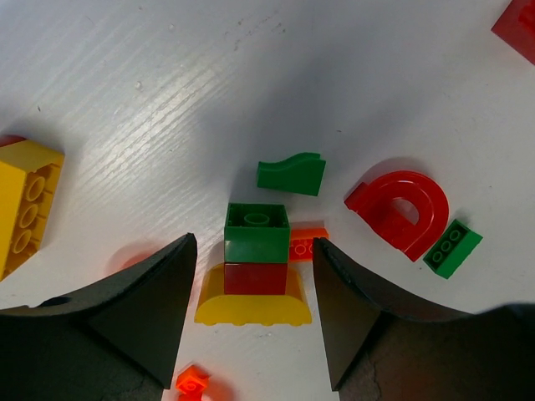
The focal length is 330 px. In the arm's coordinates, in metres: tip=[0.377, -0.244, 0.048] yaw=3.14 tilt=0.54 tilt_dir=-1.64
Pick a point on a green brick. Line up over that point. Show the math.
Green brick: pixel (257, 229)
Where the gripper would land: (253, 235)
Offset right in the image ≈ 0.001 m
Offset up in the image ≈ 0.003 m
Image right, in the arm's axes = (cos(yaw), sin(yaw)) = (cos(3.14), sin(3.14)) = (-1.000, 0.002)
Image up, in the arm's axes = (-sin(yaw), cos(yaw)) = (-0.002, -1.000)
Move = offset right × image right + offset up × image up = 0.001 × (-1.000, 0.002) + 0.003 × (-0.002, -1.000) = (-0.001, -0.003) m
Goal = tip + move = (0.377, -0.244) + (-0.001, -0.003) = (0.376, -0.247) m
Distance to move = √((-0.001)² + (-0.003)²) = 0.003 m
Lined up already (within 0.02 m)? 0.003 < 0.02, so yes
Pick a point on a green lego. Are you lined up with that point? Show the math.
Green lego: pixel (456, 244)
Where the gripper would land: (253, 235)
Offset right in the image ≈ 0.118 m
Offset up in the image ≈ -0.020 m
Image right, in the arm's axes = (cos(yaw), sin(yaw)) = (cos(3.14), sin(3.14)) = (-1.000, 0.002)
Image up, in the arm's axes = (-sin(yaw), cos(yaw)) = (-0.002, -1.000)
Move = offset right × image right + offset up × image up = 0.118 × (-1.000, 0.002) + (-0.020) × (-0.002, -1.000) = (-0.118, 0.020) m
Goal = tip + move = (0.377, -0.244) + (-0.118, 0.020) = (0.259, -0.224) m
Distance to move = √((-0.118)² + 0.020²) = 0.120 m
Lined up (within 0.02 m)? 0.120 ≥ 0.02, so no
